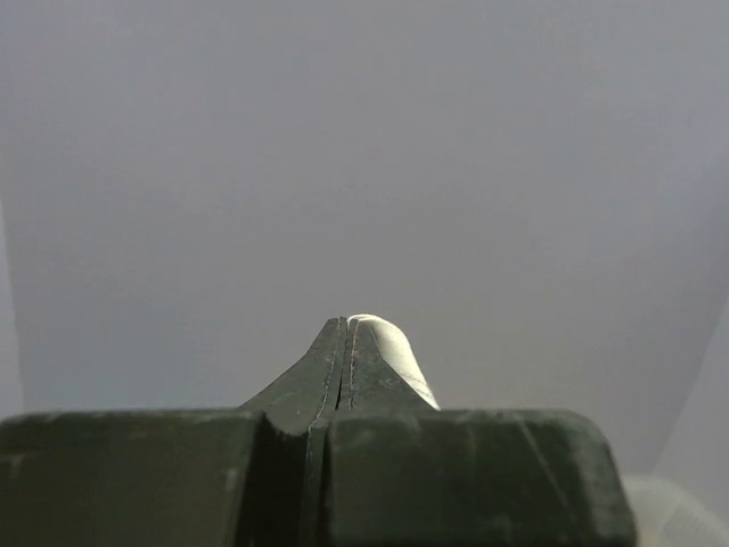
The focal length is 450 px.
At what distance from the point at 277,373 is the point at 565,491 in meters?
0.720

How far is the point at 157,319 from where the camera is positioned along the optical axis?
653 mm

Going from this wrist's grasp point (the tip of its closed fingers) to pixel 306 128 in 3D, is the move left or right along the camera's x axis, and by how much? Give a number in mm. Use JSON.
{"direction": "left", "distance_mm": 76}

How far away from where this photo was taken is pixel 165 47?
530 millimetres

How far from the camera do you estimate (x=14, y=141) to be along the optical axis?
534mm

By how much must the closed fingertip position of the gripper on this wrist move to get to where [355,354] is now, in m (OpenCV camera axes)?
(0.003, 0.002, -0.042)

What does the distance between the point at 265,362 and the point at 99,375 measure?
0.247 m

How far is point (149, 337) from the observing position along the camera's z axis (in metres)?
0.660

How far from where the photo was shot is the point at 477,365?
78.3cm

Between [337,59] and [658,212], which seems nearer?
[337,59]

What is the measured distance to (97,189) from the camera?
1.881 feet

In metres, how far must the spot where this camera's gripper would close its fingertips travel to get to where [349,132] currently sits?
0.510

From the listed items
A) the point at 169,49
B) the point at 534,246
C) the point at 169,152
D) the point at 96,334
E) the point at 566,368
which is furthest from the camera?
the point at 566,368

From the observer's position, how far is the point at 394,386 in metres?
0.088

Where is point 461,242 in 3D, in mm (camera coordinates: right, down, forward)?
(147, -59, 698)

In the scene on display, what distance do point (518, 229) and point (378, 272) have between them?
0.771ft

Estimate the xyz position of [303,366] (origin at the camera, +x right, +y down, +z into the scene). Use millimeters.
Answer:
(-14, 19, 100)

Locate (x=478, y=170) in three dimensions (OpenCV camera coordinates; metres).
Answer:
(0.166, -0.163, 0.664)

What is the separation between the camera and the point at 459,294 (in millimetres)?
729

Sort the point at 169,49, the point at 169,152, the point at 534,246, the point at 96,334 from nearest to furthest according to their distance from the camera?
the point at 169,49 → the point at 169,152 → the point at 96,334 → the point at 534,246

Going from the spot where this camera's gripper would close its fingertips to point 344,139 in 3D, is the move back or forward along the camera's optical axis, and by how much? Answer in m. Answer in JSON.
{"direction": "forward", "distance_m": 0.463}

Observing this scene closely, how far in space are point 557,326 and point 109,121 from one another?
0.751 metres

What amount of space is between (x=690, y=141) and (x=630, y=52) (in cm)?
18.8

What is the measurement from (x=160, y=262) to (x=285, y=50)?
331mm

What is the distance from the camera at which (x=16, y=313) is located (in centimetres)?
61.2

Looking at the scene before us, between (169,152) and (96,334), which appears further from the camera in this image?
(96,334)

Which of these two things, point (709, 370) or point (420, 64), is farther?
point (709, 370)
